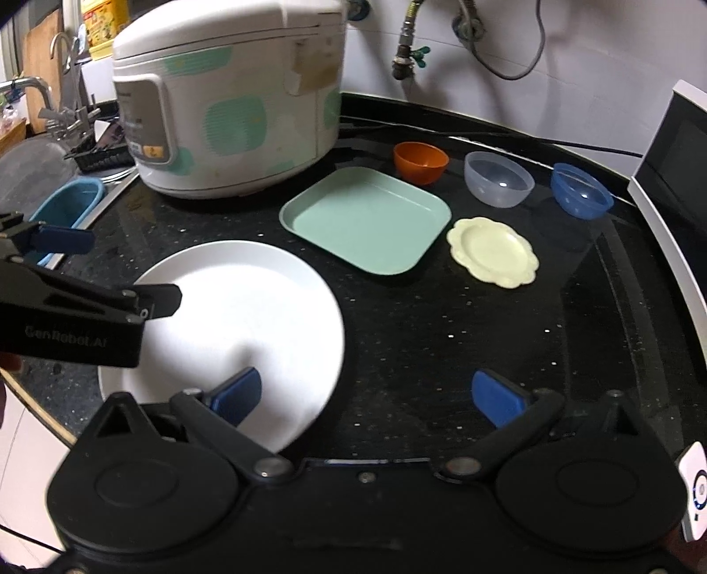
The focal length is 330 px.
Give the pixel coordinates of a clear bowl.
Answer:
[498,178]

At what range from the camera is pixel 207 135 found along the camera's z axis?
24.5cm

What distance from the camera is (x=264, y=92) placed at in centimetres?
23.9

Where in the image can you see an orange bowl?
(420, 161)

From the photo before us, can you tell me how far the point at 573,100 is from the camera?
39.5 centimetres

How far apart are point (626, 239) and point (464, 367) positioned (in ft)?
1.255

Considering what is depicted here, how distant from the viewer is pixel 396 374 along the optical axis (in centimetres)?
22.4

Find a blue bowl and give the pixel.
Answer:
[581, 190]

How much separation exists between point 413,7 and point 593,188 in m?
0.368

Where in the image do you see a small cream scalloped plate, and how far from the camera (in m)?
[493, 252], 0.310 m

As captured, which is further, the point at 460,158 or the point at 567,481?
the point at 460,158

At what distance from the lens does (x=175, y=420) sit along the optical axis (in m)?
0.071

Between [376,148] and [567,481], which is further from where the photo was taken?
[376,148]

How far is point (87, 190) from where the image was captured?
37.6 cm

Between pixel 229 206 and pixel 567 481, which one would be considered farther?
pixel 229 206

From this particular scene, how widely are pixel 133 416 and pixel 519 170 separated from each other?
444mm

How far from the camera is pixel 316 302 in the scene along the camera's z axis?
0.767ft

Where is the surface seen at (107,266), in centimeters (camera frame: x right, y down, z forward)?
(-26.1, -2.3, 26.1)

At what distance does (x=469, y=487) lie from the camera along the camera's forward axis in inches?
1.95

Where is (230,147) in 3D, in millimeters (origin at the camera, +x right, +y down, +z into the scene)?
(-121, -128, 262)

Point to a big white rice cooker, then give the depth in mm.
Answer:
(230, 102), 230 mm

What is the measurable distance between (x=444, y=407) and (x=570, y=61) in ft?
1.736

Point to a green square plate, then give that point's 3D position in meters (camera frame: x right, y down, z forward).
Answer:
(367, 221), at (0.003, -0.067, 0.322)
